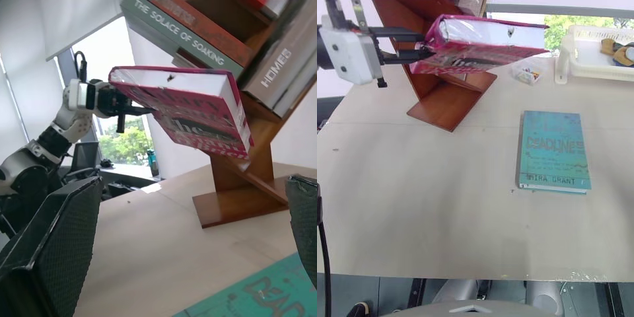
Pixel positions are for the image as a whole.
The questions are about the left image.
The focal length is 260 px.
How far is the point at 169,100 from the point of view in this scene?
368 millimetres

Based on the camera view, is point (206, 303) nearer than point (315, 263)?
No

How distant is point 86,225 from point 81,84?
0.421 meters

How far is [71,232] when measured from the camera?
2.85 inches

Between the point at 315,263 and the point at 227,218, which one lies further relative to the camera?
the point at 227,218

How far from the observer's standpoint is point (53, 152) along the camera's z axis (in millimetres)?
512

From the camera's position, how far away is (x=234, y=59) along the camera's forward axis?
42.8 cm

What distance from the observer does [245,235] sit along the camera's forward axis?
45.6 cm

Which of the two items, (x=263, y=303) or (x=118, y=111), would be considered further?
(x=118, y=111)

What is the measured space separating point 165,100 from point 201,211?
297mm

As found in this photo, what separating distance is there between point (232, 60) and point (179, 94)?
16.4cm

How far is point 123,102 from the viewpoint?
0.478 metres

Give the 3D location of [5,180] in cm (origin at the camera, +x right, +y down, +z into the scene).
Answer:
(-27.1, 3.9, 47.2)

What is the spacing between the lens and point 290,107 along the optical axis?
1.496 ft

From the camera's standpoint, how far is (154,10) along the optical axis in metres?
0.426

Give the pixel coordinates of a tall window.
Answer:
[125,142]

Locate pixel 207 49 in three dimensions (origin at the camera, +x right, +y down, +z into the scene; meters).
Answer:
(0.082, -0.182, 0.429)
